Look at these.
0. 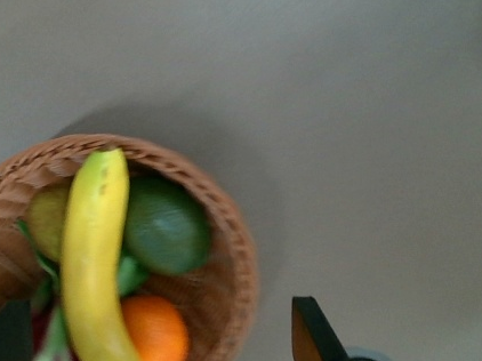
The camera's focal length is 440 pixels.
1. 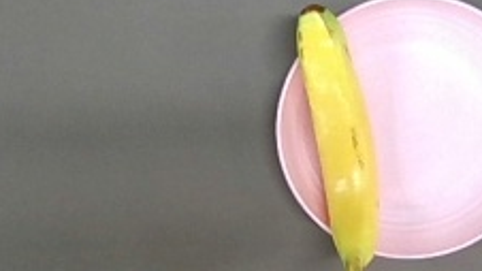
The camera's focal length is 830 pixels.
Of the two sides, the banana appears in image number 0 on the left.
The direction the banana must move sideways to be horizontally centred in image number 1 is left.
